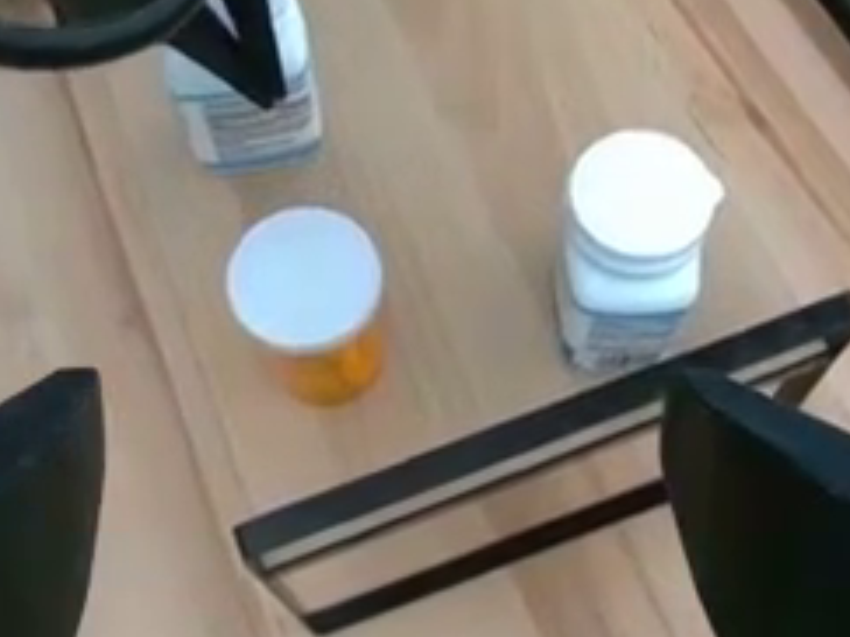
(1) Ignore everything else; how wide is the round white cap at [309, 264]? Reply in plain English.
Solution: 4.6 cm, roughly.
